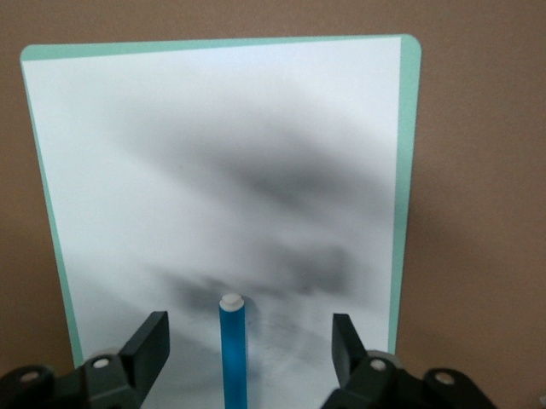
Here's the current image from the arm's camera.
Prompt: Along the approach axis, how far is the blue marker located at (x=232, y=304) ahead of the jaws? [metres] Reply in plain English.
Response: The forward offset of the blue marker located at (x=232, y=304) from the gripper's fingertips along the gripper's axis is 0.040m.

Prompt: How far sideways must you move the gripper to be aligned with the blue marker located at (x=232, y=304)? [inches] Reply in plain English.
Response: Compared with the fingertips, the blue marker located at (x=232, y=304) sits off to the side by 0.6in to the left.

